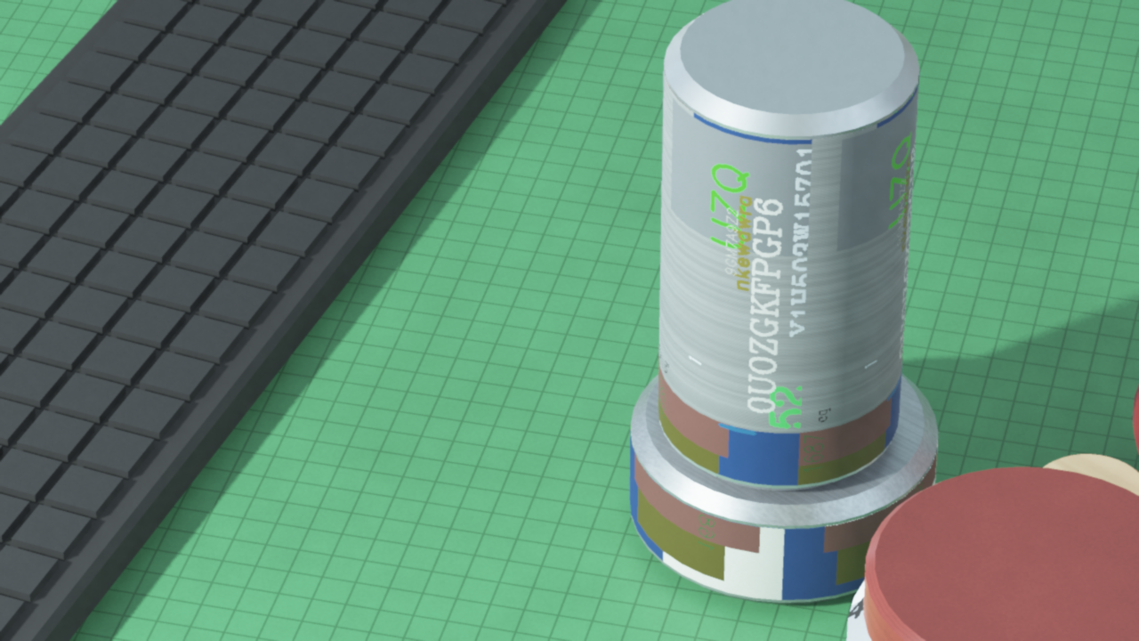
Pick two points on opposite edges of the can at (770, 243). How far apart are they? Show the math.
True size ≈ 6.5 cm
Opposite edges: (661, 242), (909, 246)
Size in pixels = √((909 − 661)² + (246 − 242)²) = 248 px
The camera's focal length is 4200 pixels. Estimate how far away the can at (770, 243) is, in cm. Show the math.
Depth = focal length × true size / size in pixels = 4200 × 6.5 / 248 = 110.1 cm
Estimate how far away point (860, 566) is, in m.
1.142
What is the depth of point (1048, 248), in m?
1.284
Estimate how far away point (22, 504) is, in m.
1.157
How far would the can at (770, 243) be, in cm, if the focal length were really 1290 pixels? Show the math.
Depth = focal length × true size / size in pixels = 1290 × 6.5 / 248 = 33.8 cm
